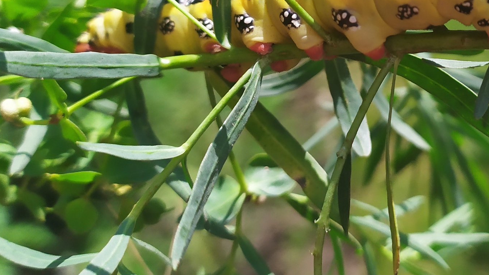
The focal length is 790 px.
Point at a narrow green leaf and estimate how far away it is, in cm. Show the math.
Location: (215, 164)
Endpoints: (173, 267), (260, 67)
Size in the image = √((260 - 173)² + (267 - 67)²) = 218 px
Physical size ≈ 3.5 cm
Distance = focal length · physical size / size in the image = 790 · 3.5 / 218 = 12.7 cm
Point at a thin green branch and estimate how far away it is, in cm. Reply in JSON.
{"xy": [318, 273], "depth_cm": 12.1}
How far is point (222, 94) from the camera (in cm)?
15.2
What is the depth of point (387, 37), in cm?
14.2
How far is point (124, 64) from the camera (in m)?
0.132
